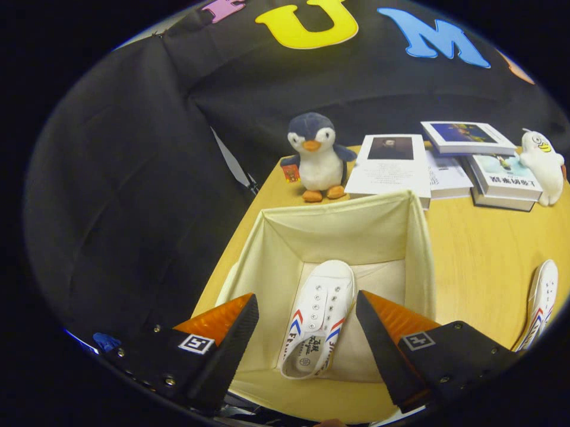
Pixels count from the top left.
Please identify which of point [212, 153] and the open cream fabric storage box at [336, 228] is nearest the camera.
open cream fabric storage box at [336, 228]
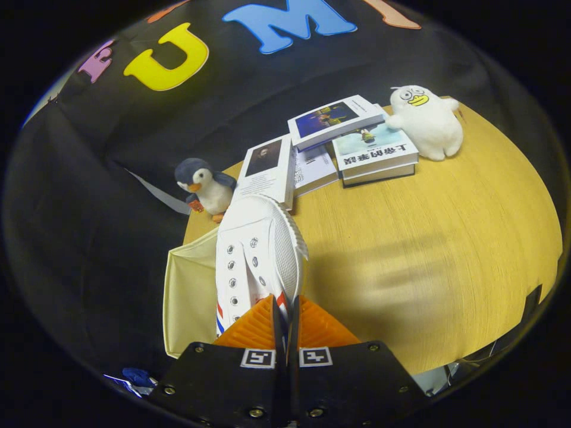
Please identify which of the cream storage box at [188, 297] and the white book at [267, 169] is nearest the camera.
cream storage box
